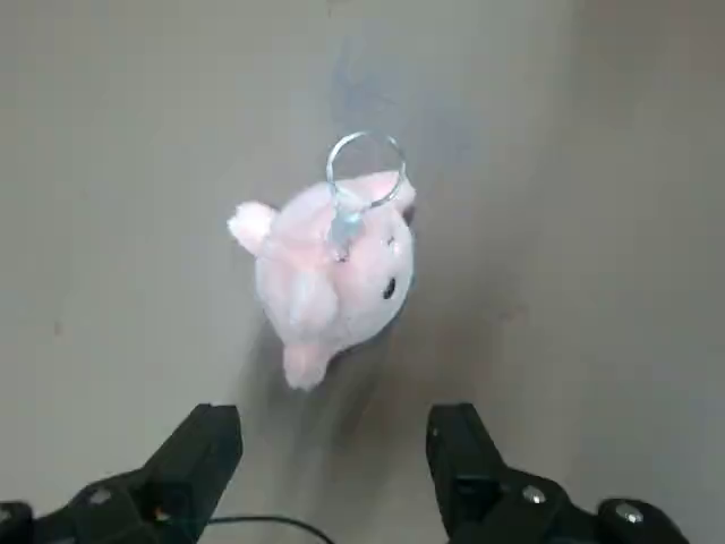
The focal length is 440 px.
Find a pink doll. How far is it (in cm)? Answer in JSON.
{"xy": [325, 303], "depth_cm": 17.1}
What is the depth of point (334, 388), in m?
0.253
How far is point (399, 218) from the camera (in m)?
0.200
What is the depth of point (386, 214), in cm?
18.9
